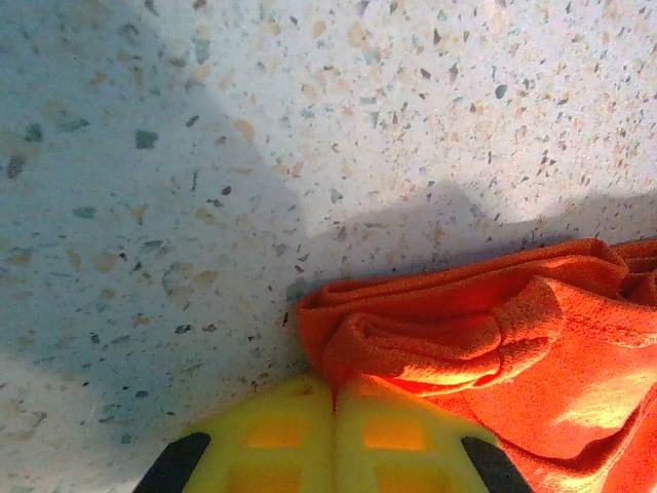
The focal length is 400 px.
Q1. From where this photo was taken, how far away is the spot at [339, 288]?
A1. around 8.4 centimetres

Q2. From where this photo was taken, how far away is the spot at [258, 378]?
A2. around 8.4 centimetres

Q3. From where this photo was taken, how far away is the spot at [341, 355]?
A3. around 7.9 centimetres

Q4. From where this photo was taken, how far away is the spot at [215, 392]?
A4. around 8.0 centimetres

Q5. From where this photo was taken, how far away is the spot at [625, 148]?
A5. around 12.3 centimetres

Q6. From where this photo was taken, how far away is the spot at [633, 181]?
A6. around 13.3 centimetres

